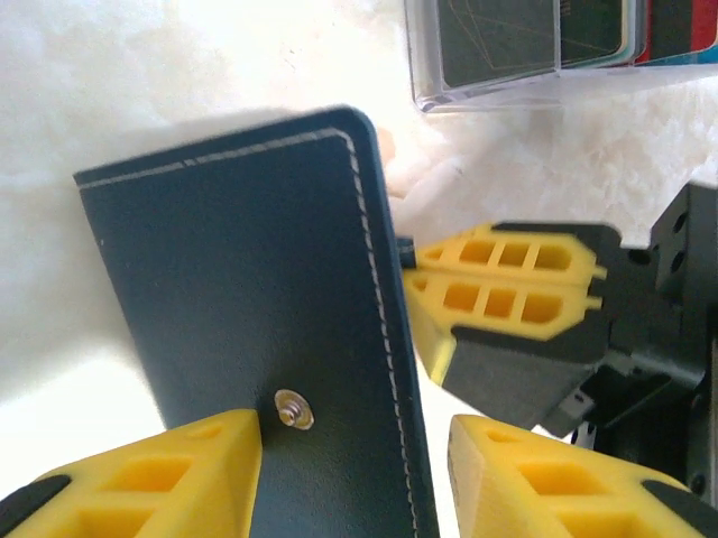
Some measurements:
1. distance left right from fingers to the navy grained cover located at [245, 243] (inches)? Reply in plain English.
The lateral move that lines the hand up with the navy grained cover located at [245, 243] is 0.8 in left.
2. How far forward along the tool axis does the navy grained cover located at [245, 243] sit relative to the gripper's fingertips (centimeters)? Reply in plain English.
The approach depth from the fingertips to the navy grained cover located at [245, 243] is about 0.6 cm.
